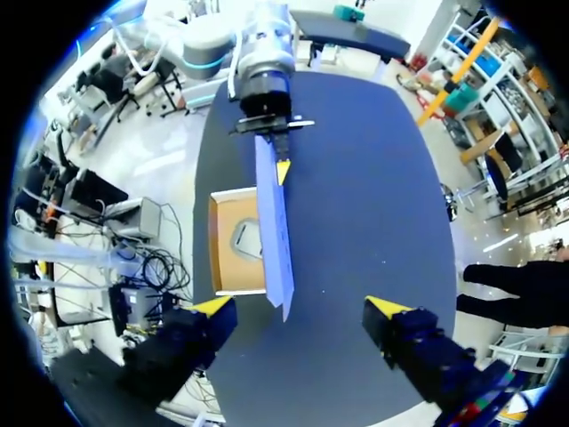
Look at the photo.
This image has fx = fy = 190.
Is the stand at (246,237) less than 20 inches out from the lens?
[A] Yes
[B] No
-> A
Pick the farther one: the spot at pixel (426,103) or the spot at pixel (300,174).
[A] the spot at pixel (426,103)
[B] the spot at pixel (300,174)
-> A
What distance separates the spot at pixel (207,150) from the camera?
[A] 10.9 inches
[B] 24.1 inches
[C] 7.3 inches
[D] 16.2 inches
-> D
Measure the straight-line distance from the stand at (246,237) to the spot at pixel (332,108).
[A] 12.2 inches
[B] 17.7 inches
-> B
The spot at pixel (172,212) is further than the spot at pixel (371,149) by how much?
[A] 89.7 inches
[B] 179.4 inches
[C] 44.8 inches
[D] 22.4 inches
-> D
need distance the spot at pixel (426,103) to the spot at pixel (172,212)
[A] 57.2 inches
[B] 112.4 inches
[C] 221.0 inches
[D] 29.1 inches
-> B
